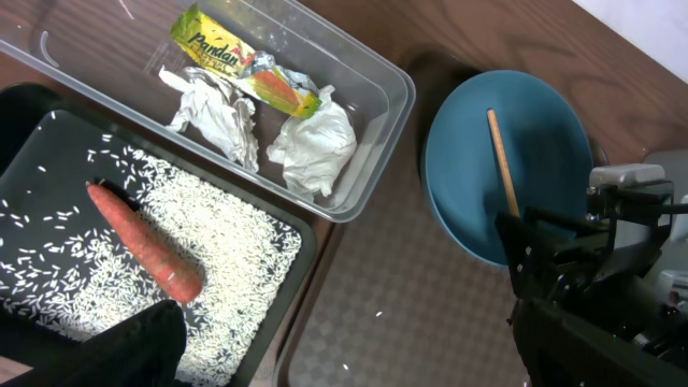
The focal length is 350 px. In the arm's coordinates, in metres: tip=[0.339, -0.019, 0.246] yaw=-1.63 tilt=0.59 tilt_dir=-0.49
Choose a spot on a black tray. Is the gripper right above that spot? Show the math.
Black tray: pixel (32, 105)
Spot straight below the gripper: (274, 246)
Offset right in the picture ≈ -0.197 m
Offset up in the picture ≈ 0.114 m
Picture right, in the arm's axes = (cos(yaw), sin(yaw)) = (cos(-1.63), sin(-1.63)) = (-0.059, -0.998)
Picture up, in the arm's axes = (-sin(yaw), cos(yaw)) = (0.998, -0.059)
Move = offset right × picture right + offset up × picture up = -0.197 × (-0.059, -0.998) + 0.114 × (0.998, -0.059) = (0.125, 0.190) m
Target = tip + move = (0.339, -0.019) + (0.125, 0.190) = (0.464, 0.171) m
Distance to move = √(0.125² + 0.190²) = 0.227 m
Lined up (within 0.02 m)? 0.227 ≥ 0.02, so no
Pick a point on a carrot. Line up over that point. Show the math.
Carrot: pixel (175, 275)
Spot straight below the gripper: (274, 246)
Offset right in the picture ≈ -0.084 m
Offset up in the picture ≈ -0.023 m
Picture right, in the arm's axes = (cos(yaw), sin(yaw)) = (cos(-1.63), sin(-1.63)) = (-0.059, -0.998)
Picture up, in the arm's axes = (-sin(yaw), cos(yaw)) = (0.998, -0.059)
Move = offset right × picture right + offset up × picture up = -0.084 × (-0.059, -0.998) + (-0.023) × (0.998, -0.059) = (-0.018, 0.085) m
Target = tip + move = (0.339, -0.019) + (-0.018, 0.085) = (0.321, 0.066) m
Distance to move = √((-0.018)² + 0.085²) = 0.087 m
Lined up before the move (within 0.02 m)? 0.087 ≥ 0.02, so no
